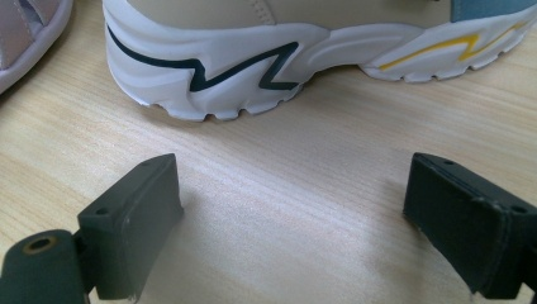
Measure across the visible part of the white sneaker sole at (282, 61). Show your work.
True span: about 16.9 cm
Endpoints: (108, 59), (488, 64)
Span in the image = sqrt((488 - 108)^2 + (64 - 59)^2) = 380 px
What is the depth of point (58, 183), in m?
0.107
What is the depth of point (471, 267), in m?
0.064
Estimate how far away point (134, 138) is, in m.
0.116
